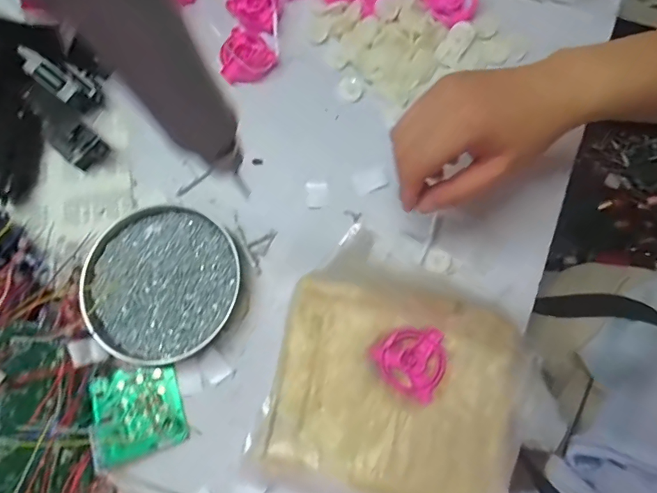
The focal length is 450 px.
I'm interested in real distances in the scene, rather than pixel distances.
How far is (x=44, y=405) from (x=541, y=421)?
1.250ft

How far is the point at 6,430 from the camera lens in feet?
1.112

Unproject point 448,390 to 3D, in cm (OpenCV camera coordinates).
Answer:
(9.3, 11.1, 34.9)

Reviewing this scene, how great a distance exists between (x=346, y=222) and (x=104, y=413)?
0.850 ft

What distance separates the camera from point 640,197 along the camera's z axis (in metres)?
0.706

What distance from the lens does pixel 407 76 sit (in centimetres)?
43.4

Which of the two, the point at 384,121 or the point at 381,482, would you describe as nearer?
the point at 381,482

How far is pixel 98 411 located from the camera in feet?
1.229

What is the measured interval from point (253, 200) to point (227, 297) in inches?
3.77

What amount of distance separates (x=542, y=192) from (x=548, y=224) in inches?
1.10

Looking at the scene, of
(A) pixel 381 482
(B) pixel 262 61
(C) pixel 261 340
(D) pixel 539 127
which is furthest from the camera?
(B) pixel 262 61

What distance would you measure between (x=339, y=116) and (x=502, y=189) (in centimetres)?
16.4

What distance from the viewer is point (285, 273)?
0.410 meters

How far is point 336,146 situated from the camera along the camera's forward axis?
0.427 m

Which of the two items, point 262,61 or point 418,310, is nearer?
point 418,310

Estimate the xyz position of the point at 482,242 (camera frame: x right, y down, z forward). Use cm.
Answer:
(13.7, -0.3, 40.4)

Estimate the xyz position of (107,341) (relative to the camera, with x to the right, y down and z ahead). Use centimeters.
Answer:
(-18.9, 8.2, 38.9)

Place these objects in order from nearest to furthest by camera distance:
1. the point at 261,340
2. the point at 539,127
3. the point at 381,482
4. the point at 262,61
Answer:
the point at 539,127 < the point at 381,482 < the point at 261,340 < the point at 262,61

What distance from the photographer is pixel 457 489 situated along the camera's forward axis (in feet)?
1.071

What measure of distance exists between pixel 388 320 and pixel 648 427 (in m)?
0.178

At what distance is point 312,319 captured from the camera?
14.43 inches

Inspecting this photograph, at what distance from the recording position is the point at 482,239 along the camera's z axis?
40.4 cm

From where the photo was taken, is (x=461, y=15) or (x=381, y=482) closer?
(x=381, y=482)
